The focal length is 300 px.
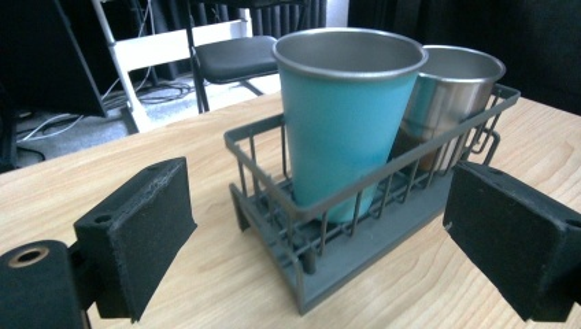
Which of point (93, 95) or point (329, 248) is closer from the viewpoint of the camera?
point (329, 248)

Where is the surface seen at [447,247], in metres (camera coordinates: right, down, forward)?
(0.132, 0.069, 0.249)

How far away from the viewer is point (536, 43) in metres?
1.050

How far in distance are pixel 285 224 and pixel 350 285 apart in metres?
0.067

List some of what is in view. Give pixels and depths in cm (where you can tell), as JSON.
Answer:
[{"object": "dark wire basket", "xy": [322, 273]}, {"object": "teal metal cup", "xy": [339, 129], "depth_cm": 15.6}, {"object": "shorter steel cup", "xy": [444, 103], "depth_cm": 21.2}]

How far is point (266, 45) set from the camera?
122.9cm

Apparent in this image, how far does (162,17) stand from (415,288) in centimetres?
199.0

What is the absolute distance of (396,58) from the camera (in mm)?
188

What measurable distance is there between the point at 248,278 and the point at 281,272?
0.033 meters

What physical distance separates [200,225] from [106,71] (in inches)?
72.04

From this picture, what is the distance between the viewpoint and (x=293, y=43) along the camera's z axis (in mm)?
190

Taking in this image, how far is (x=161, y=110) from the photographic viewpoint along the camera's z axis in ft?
5.642

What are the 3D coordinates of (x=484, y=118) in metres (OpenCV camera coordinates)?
(0.148, -0.035, 0.225)

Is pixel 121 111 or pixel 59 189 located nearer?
pixel 59 189

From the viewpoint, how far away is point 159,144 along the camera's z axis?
0.380m

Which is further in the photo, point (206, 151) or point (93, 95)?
point (93, 95)

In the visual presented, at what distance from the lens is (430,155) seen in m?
0.243

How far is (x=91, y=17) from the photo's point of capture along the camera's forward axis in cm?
152.7
